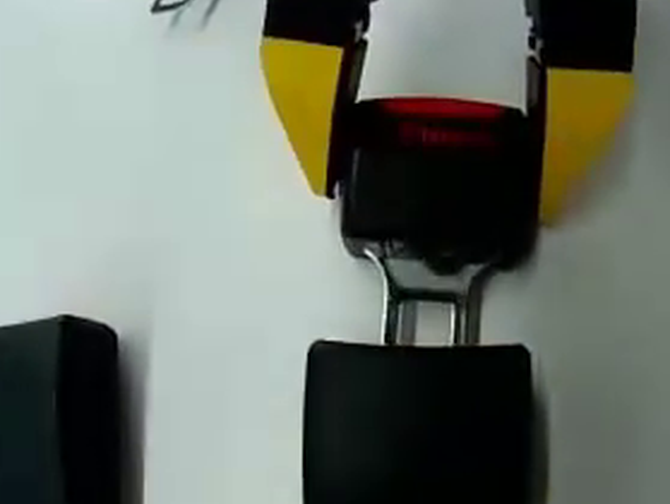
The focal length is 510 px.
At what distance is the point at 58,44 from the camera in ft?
0.729

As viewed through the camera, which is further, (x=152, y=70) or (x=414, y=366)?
(x=152, y=70)

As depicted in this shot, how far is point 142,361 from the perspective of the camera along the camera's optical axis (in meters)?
0.147

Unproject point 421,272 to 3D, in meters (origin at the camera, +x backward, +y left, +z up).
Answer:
(-0.133, -0.023, -0.005)

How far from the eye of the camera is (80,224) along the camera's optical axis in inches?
6.77

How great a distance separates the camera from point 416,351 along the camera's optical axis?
0.101 meters

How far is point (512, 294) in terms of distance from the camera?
5.30 inches

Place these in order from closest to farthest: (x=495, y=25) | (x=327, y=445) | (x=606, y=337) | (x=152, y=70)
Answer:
(x=327, y=445) < (x=606, y=337) < (x=495, y=25) < (x=152, y=70)

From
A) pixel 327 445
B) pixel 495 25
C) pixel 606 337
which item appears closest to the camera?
pixel 327 445

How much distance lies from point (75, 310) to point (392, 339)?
4.28 inches

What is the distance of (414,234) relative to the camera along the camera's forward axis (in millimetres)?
124

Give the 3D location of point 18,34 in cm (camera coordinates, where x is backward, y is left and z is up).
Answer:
(-24.0, 19.0, 13.2)

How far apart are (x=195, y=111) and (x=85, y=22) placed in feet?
0.374

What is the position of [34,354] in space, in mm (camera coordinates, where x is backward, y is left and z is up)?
(-123, 85, -25)

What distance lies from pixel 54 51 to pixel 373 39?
16.7 centimetres

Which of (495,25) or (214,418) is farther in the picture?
(495,25)

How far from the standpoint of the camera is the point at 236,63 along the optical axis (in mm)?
186

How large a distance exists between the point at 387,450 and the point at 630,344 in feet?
0.258

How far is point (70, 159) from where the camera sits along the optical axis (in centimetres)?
18.6

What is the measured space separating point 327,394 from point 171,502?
2.66 inches

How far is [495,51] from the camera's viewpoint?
0.551 feet

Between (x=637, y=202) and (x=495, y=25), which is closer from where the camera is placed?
(x=637, y=202)

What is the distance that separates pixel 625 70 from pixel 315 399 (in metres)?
0.103
